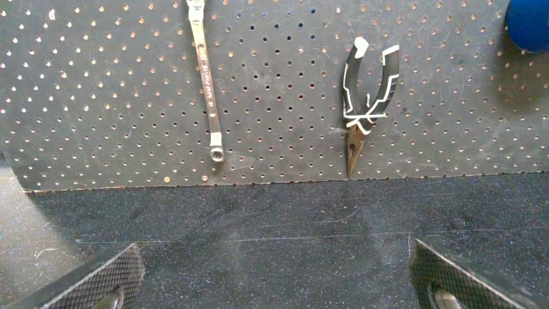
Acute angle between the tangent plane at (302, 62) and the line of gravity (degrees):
5
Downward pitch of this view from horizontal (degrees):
31
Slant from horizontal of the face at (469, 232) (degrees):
0
